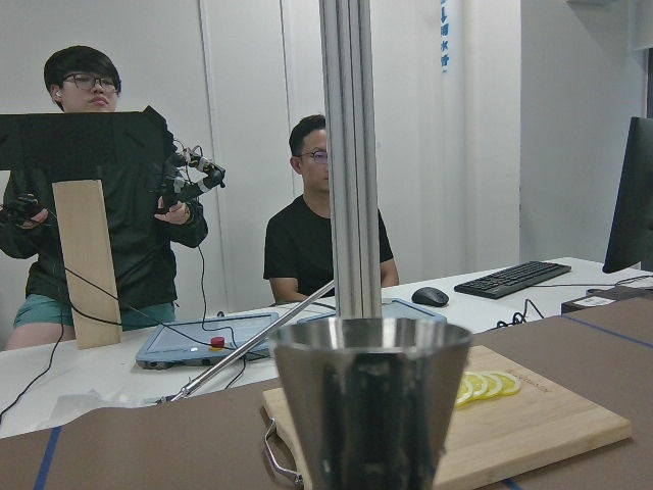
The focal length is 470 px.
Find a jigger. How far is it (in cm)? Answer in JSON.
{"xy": [370, 383], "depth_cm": 10.0}
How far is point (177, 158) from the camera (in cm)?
117.8
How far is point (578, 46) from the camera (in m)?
2.473
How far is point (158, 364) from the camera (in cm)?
97.7
